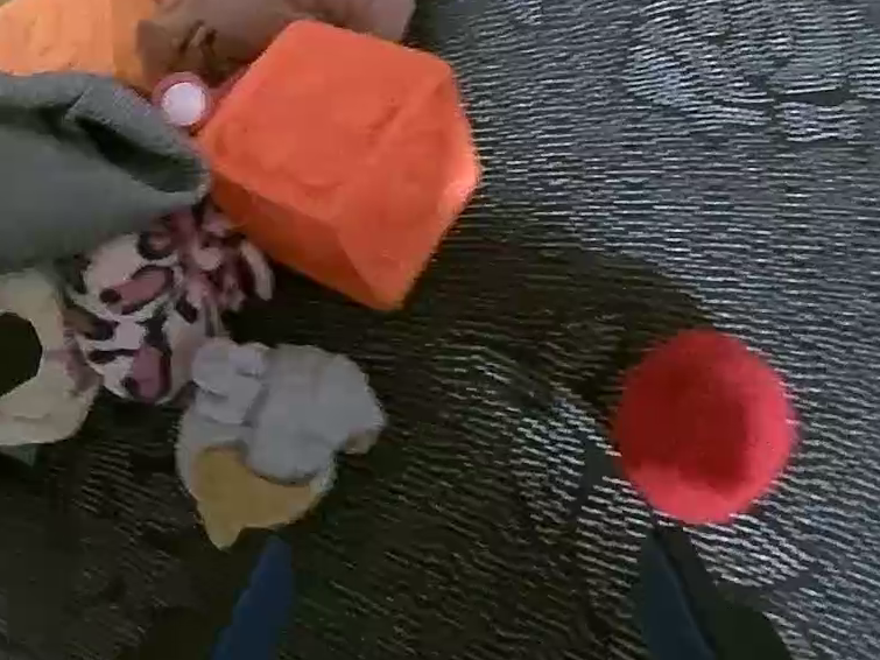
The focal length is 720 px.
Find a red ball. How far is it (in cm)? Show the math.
Pixel: (703, 426)
Opposite edges: (638, 492), (767, 362)
Size in the image = sqrt((767 - 638)^2 + (492 - 362)^2) = 183 px
Actual size: about 3.9 cm
Distance = focal length * actual size / size in the image = 720 * 3.9 / 183 = 15.3 cm
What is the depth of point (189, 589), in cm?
18.8
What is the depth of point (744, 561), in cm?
15.7
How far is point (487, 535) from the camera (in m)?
0.17
